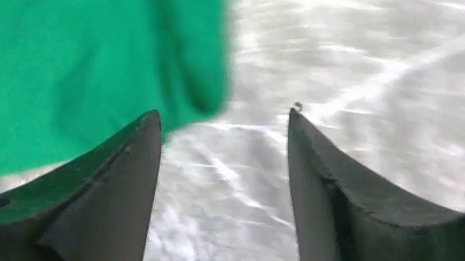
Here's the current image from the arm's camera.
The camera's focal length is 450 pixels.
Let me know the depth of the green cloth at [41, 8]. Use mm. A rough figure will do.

218mm

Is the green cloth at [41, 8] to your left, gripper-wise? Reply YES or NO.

YES

